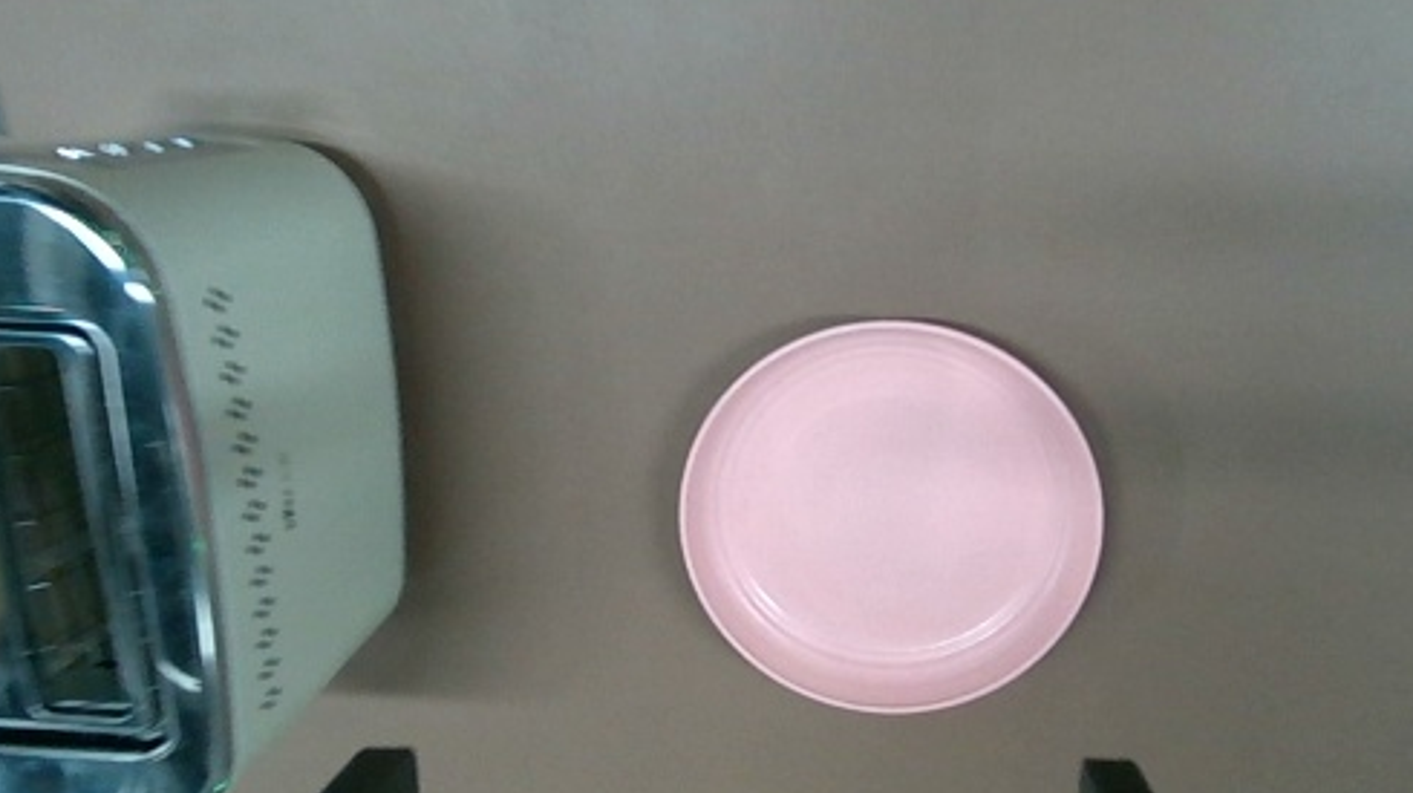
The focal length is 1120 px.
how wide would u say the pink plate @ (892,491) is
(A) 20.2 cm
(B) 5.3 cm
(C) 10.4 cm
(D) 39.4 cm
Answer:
(A)
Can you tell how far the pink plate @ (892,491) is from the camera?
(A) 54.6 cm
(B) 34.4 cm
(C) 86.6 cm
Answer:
(A)
